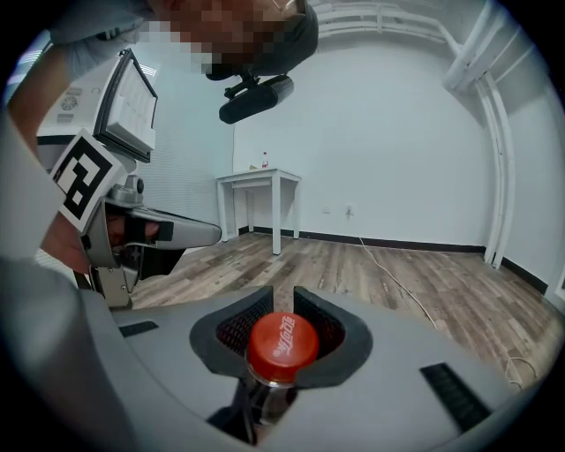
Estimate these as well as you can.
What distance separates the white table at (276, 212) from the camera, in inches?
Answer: 43.4 in
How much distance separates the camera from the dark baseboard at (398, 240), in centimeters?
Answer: 115.6 cm
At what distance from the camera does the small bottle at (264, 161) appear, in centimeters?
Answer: 131.1 cm
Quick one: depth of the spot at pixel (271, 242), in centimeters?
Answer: 149.5 cm
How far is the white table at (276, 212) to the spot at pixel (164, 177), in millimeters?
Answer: 1047 mm
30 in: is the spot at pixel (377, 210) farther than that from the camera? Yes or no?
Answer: yes
